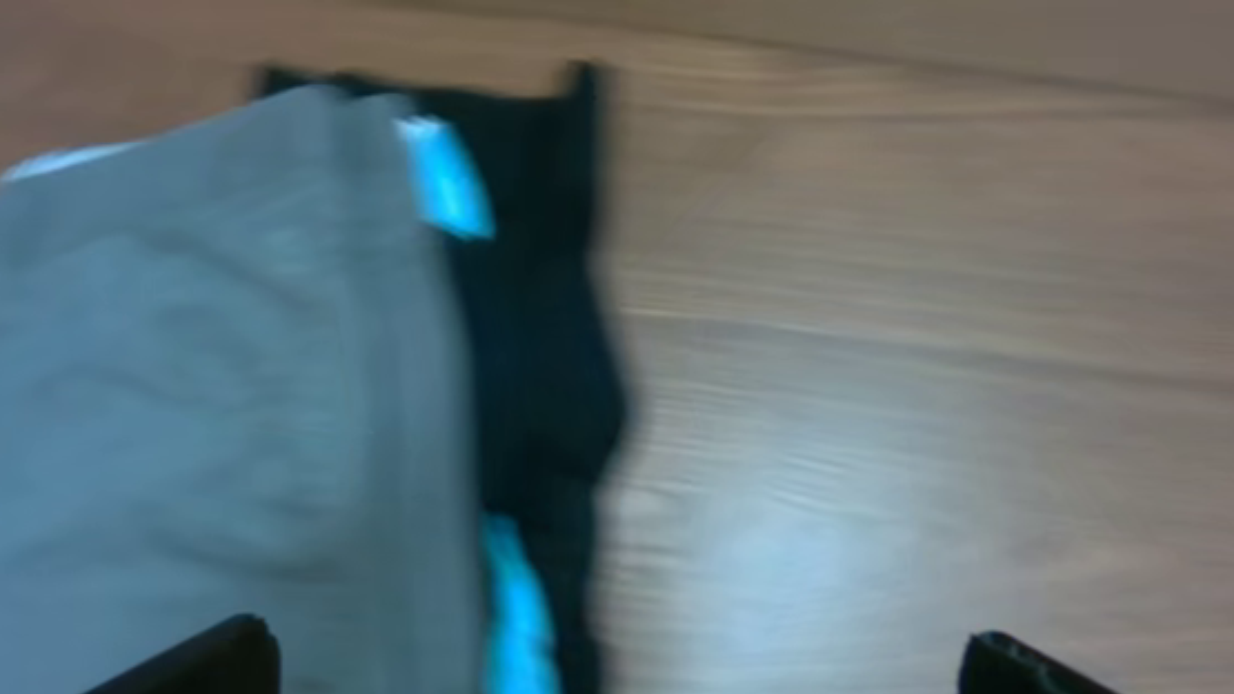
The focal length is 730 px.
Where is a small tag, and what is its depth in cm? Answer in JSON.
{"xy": [450, 187], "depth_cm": 34.5}
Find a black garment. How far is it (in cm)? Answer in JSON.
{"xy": [543, 357], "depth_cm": 32.3}
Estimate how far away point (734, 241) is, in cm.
37.4
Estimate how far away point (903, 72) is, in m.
0.399
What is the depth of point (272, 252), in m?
0.324
